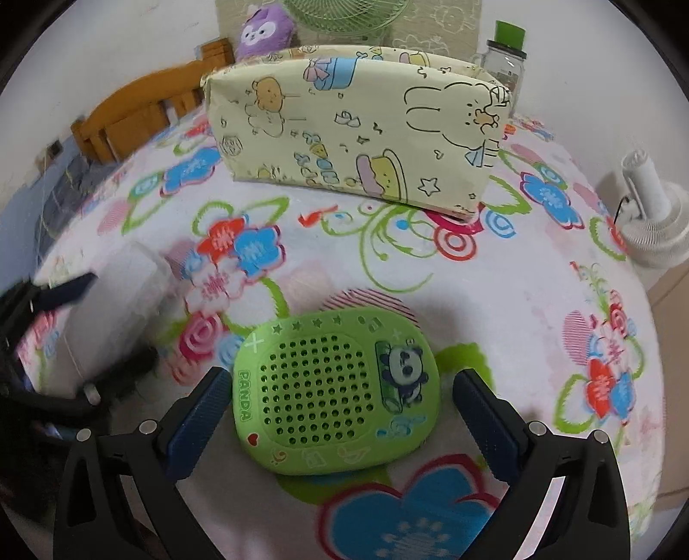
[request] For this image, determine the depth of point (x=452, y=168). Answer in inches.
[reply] approx. 5.2 in
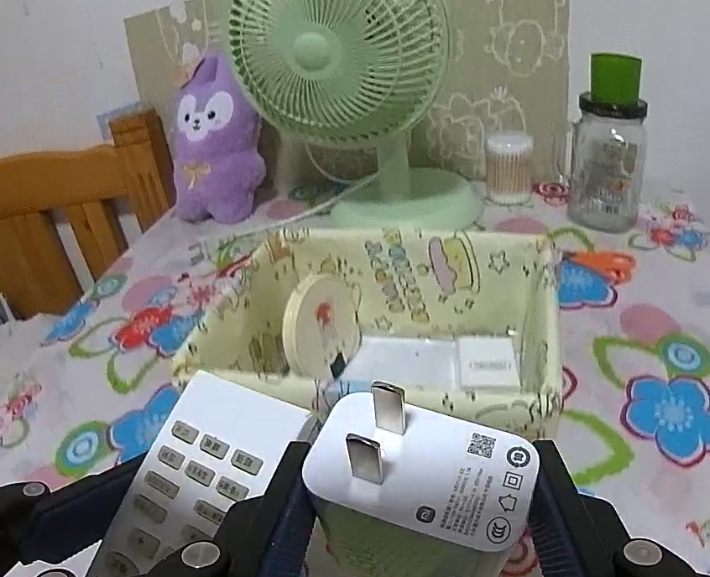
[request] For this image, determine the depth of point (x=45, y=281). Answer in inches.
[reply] approx. 35.6 in
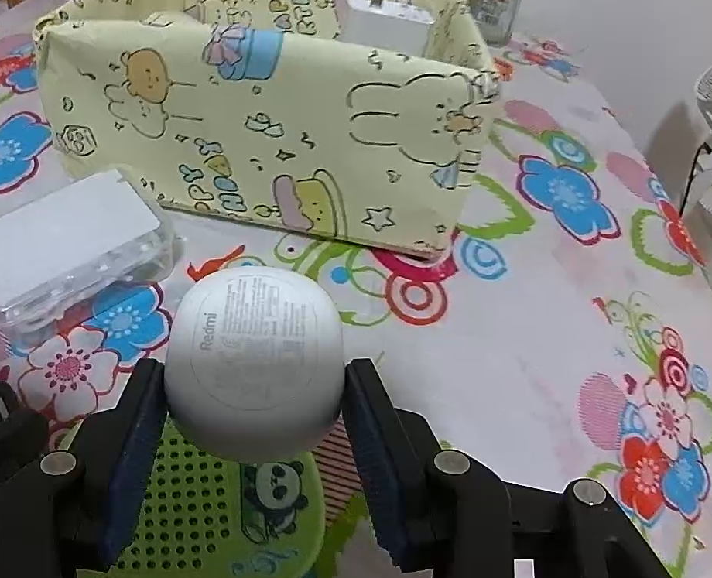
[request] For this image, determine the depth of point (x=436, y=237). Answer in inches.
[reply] approx. 8.4 in
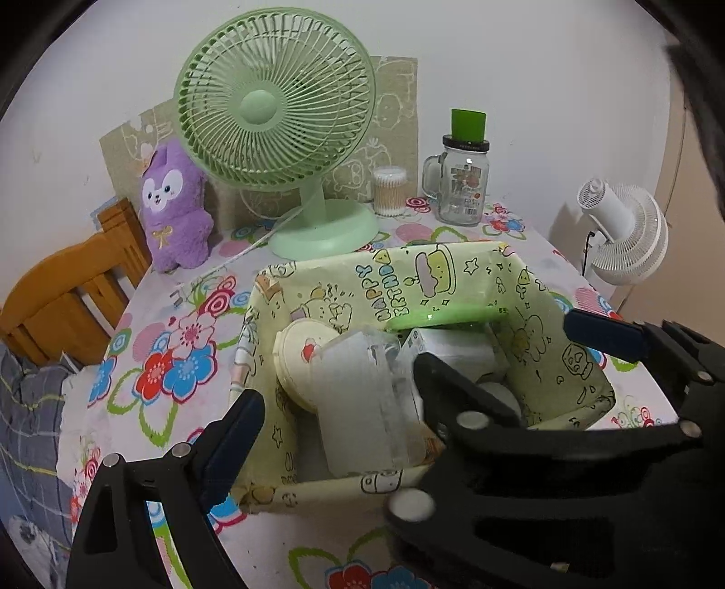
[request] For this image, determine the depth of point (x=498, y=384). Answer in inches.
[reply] approx. 7.6 in
